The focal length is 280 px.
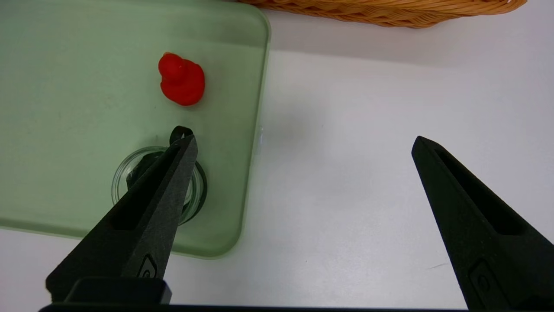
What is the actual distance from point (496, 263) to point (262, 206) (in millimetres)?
237

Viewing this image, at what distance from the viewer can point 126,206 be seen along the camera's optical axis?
0.251ft

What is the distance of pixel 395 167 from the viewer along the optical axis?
0.292m

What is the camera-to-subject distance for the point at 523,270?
0.199 feet

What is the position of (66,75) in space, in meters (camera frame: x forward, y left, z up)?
(0.311, 0.239, 0.092)

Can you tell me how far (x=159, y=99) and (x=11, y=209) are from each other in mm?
196

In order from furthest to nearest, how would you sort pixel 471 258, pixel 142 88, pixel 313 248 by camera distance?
pixel 142 88
pixel 313 248
pixel 471 258

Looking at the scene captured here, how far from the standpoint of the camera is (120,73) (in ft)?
1.016

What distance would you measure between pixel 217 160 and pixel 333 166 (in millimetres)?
122

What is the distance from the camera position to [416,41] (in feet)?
1.002

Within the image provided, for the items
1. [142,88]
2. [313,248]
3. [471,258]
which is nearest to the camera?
[471,258]

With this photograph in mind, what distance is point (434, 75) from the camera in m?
0.301

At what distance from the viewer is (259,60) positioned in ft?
1.006

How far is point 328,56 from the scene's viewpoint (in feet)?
1.006

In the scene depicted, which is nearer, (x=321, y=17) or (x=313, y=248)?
(x=313, y=248)

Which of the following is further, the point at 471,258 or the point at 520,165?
the point at 520,165

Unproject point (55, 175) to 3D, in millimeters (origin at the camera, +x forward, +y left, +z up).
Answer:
(301, 242, -19)

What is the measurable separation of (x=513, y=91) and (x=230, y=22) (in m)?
0.315

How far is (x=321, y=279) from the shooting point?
28.3 cm

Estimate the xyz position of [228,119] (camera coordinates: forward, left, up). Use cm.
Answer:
(30.1, 5.4, 4.1)

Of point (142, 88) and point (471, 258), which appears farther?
point (142, 88)

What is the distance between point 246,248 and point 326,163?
0.121 metres

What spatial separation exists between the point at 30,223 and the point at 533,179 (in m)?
0.529
